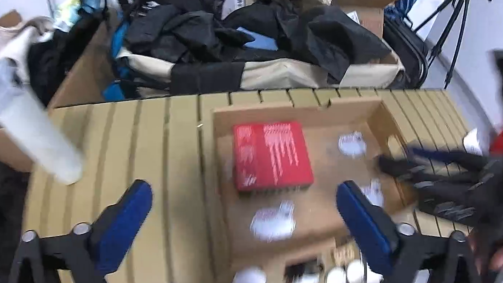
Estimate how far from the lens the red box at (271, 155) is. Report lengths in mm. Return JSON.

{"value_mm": 308}

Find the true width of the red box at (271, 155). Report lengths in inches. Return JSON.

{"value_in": 4.3}

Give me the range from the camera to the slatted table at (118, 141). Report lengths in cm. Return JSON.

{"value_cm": 34.5}

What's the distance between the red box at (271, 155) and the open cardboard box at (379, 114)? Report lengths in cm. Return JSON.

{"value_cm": 23.3}

